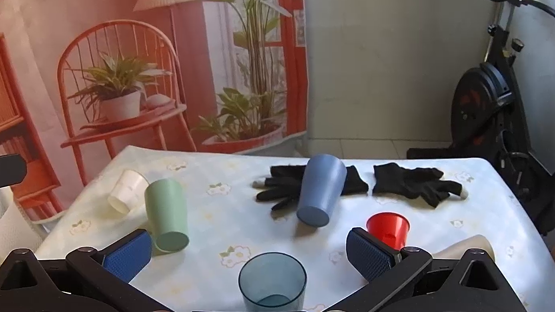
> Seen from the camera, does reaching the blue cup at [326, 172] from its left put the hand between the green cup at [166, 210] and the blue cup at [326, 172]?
yes
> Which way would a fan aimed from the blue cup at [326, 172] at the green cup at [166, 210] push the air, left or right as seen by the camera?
left
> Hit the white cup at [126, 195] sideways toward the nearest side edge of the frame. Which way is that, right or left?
left
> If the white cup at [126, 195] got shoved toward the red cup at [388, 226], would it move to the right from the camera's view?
yes
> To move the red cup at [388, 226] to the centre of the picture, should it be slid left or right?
left
